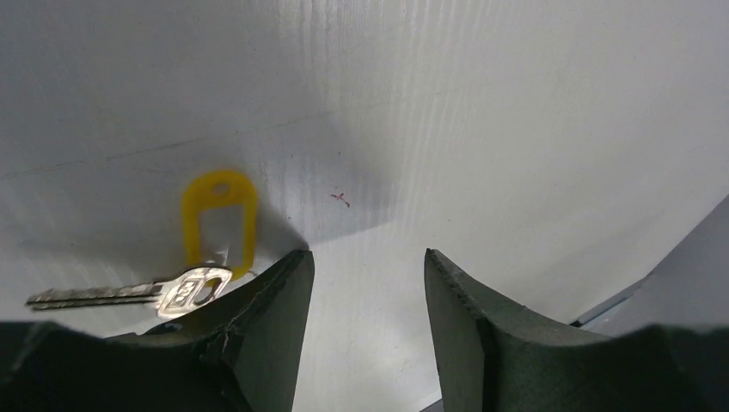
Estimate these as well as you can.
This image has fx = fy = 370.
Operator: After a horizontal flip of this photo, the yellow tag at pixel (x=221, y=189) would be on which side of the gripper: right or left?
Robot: right
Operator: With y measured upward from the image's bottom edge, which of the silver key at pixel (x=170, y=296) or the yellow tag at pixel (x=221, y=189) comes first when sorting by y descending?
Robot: the yellow tag
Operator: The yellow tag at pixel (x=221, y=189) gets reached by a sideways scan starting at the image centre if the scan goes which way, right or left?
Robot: left
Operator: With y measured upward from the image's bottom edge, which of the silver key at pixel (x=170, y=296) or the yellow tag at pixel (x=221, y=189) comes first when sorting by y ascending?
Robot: the silver key
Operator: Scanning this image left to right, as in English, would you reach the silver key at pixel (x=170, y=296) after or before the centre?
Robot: before
